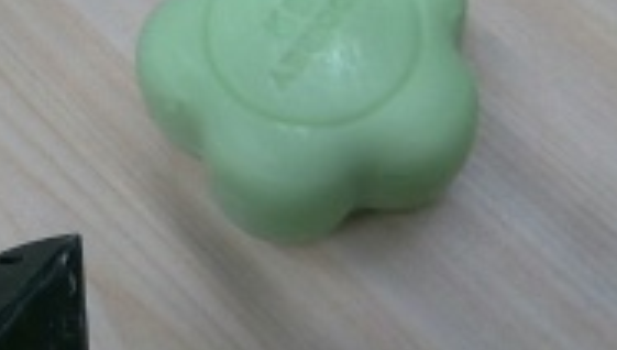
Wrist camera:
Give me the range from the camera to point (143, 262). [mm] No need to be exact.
151mm
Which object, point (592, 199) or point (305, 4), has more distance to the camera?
point (592, 199)
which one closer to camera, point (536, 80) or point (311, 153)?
point (311, 153)
